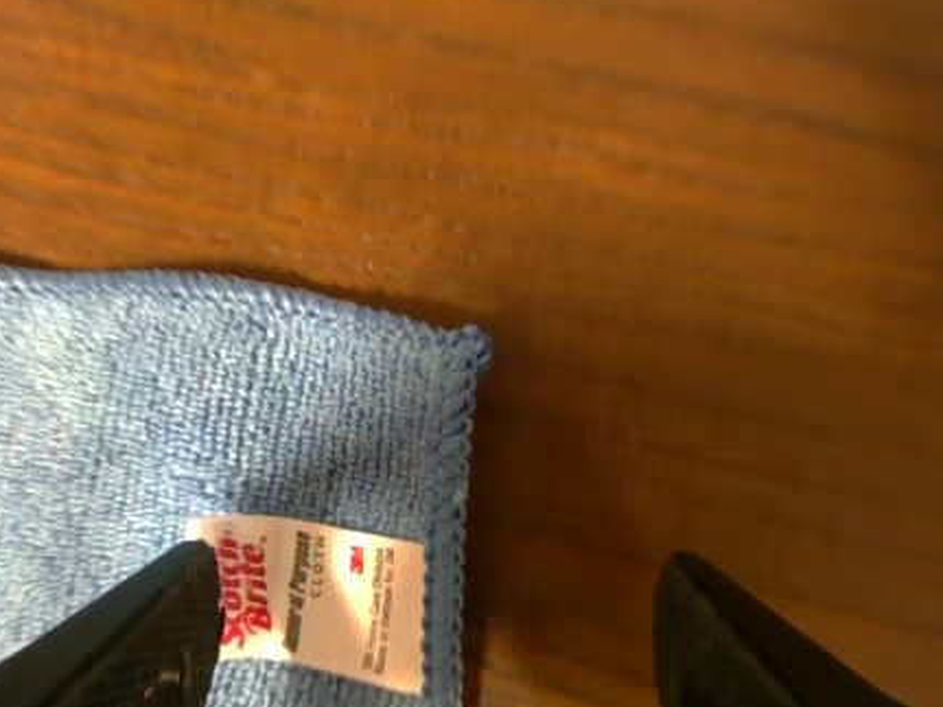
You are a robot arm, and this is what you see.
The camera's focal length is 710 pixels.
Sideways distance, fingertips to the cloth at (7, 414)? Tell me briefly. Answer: Roughly 7.1 centimetres to the left for the cloth.
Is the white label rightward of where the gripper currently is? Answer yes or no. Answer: No
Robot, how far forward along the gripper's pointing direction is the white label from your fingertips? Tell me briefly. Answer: Approx. 1.0 centimetres.
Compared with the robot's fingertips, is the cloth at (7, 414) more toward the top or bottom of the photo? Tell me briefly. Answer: The cloth at (7, 414) is nearer the top of the photo than the robot's fingertips.
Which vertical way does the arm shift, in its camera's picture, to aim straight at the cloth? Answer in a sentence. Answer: Nudge it up.
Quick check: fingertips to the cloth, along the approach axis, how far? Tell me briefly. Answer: Approximately 3.0 centimetres.
